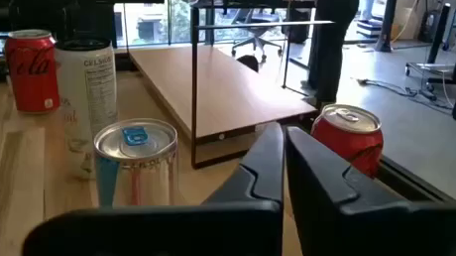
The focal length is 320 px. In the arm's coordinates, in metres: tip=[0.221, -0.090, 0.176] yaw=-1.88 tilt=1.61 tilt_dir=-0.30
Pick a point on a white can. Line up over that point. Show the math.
White can: pixel (83, 56)
Going straight down, the gripper lands: below the image
Offset right in the image ≈ -0.182 m
Offset up in the image ≈ 0.206 m
Image right, in the arm's axes = (cos(yaw), sin(yaw)) = (cos(-1.88), sin(-1.88)) = (-0.304, -0.953)
Image up, in the arm's axes = (-sin(yaw), cos(yaw)) = (0.953, -0.304)
Move = offset right × image right + offset up × image up = -0.182 × (-0.304, -0.953) + 0.206 × (0.953, -0.304) = (0.252, 0.111) m
Target = tip + move = (0.221, -0.090) + (0.252, 0.111) = (0.473, 0.021) m
Distance to move = √(0.252² + 0.111²) = 0.275 m
Already lined up (within 0.02 m)? 0.275 ≥ 0.02, so no
